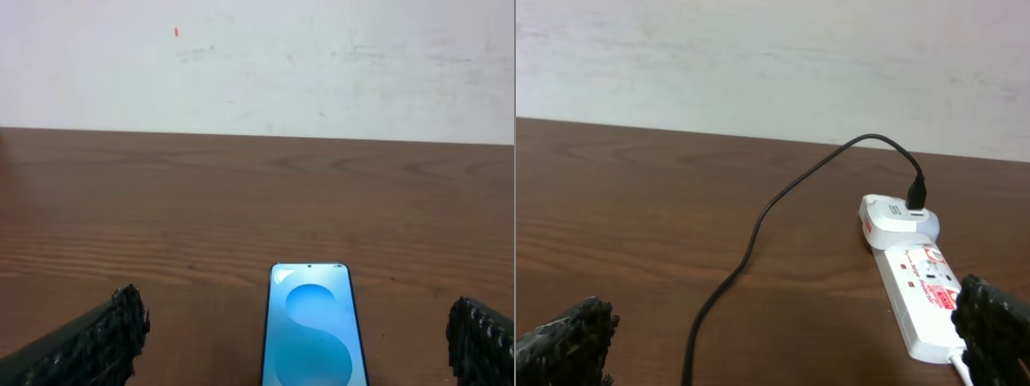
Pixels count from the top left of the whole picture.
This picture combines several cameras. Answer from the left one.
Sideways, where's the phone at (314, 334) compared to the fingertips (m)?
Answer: From here, 0.014 metres to the right.
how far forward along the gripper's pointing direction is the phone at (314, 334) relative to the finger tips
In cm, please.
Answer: 12.6 centimetres in the pointing direction.
